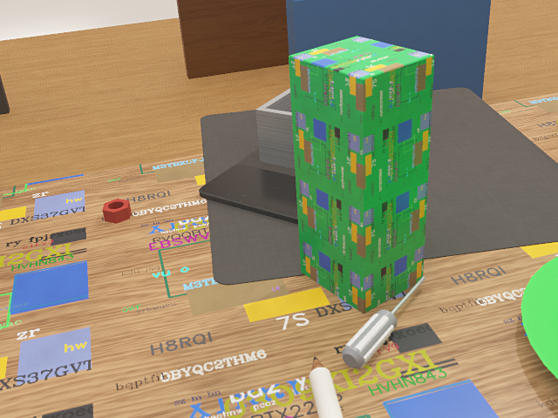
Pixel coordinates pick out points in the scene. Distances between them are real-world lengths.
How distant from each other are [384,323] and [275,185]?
25.8 centimetres

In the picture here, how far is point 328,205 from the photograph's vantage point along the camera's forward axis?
1.667ft

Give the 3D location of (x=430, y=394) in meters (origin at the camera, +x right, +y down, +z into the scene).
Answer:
(0.102, 0.125, 0.446)

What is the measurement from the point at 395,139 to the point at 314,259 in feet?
0.443

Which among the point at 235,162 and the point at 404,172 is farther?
the point at 235,162

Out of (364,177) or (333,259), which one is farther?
(333,259)

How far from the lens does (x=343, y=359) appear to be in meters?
0.469

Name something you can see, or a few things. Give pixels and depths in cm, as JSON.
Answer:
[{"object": "nut", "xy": [117, 211], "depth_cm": 67.1}, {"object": "screwdriver", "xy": [373, 334], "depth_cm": 47.6}, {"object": "box", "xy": [362, 166], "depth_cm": 45.9}]

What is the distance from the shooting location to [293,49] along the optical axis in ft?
8.856

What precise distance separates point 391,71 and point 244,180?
308mm

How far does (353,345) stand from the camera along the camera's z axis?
18.37 inches

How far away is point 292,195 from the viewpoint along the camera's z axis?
0.685 meters

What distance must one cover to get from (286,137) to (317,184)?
9.53 inches

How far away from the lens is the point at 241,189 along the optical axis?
0.704 meters

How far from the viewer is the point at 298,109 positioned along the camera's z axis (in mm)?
495

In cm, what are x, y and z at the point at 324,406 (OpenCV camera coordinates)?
(2.9, 12.7, 42.4)

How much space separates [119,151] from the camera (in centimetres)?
285.6
